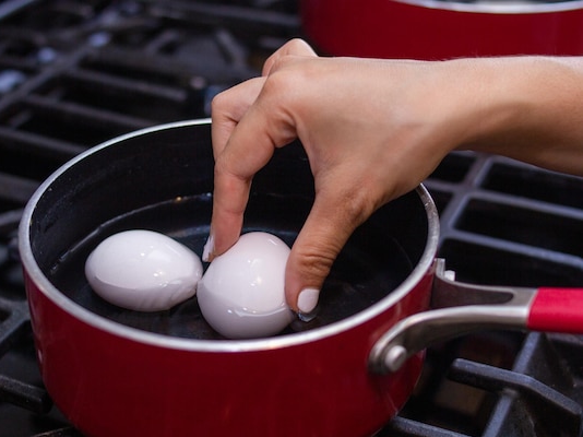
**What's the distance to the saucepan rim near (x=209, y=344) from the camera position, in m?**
0.506 m

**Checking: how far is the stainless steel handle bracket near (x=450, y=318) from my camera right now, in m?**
0.528 m

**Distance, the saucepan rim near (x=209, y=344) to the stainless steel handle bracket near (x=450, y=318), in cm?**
10.3 cm

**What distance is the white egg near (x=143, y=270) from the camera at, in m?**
0.615 m

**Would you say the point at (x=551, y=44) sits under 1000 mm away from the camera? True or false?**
True

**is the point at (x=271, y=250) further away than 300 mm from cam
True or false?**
True

